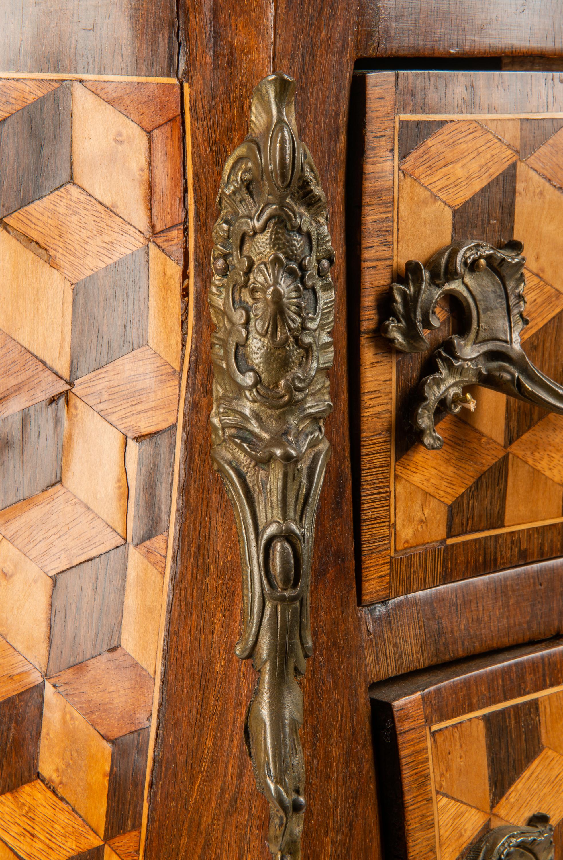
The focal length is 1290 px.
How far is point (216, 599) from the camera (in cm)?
45.6
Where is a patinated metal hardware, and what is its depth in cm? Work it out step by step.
Pixel: (275, 417)
Endpoints: (269, 80), (281, 856)
Apparent span = sqrt((281 - 269)^2 + (856 - 80)^2) = 776 px
Actual span ≈ 26.0 cm
Depth = focal length * actual span / apparent span = 1290 * 26.0 / 776 = 43.2 cm
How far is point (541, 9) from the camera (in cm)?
50.8
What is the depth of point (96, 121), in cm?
44.0
